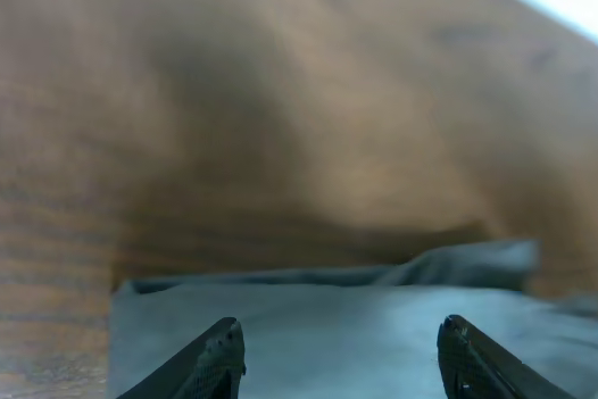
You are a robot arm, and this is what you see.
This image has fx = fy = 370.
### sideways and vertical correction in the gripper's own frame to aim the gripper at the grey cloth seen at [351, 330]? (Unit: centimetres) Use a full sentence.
The in-plane displacement from the gripper axis to the grey cloth seen at [351, 330] amounts to 0.6 centimetres right and 8.4 centimetres down.

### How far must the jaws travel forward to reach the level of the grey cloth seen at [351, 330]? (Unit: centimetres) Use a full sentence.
For the fingertips to be even with the grey cloth seen at [351, 330], the arm must advance 8.7 centimetres.

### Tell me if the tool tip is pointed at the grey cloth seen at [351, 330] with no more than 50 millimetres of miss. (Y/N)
N

